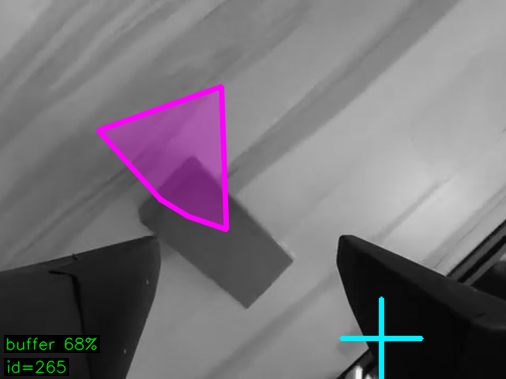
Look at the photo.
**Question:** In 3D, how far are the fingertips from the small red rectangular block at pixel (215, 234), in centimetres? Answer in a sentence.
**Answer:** From the fingertips, the distance to the small red rectangular block at pixel (215, 234) comes to 3 centimeters.

